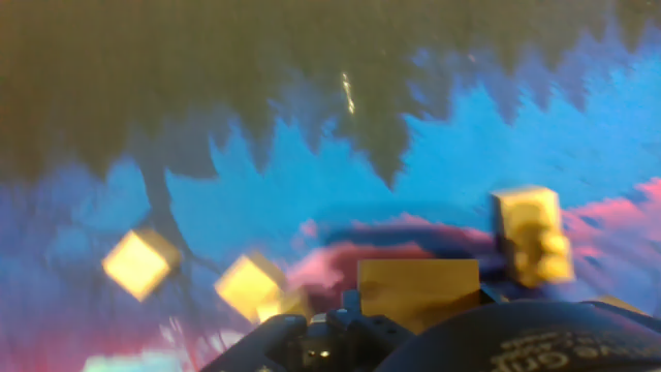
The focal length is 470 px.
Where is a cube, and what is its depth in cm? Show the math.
Pixel: (138, 264)
Endpoints: (119, 241), (162, 280)
Apparent size = sqrt((162 - 119)^2 + (280 - 241)^2) = 58 px
Actual size ≈ 3.6 cm
Distance from the camera = focal length * actual size / apparent size = 470 * 3.6 / 58 = 29.2 cm
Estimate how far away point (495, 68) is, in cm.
31.4
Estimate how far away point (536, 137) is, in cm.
31.8
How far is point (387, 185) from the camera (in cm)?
32.1
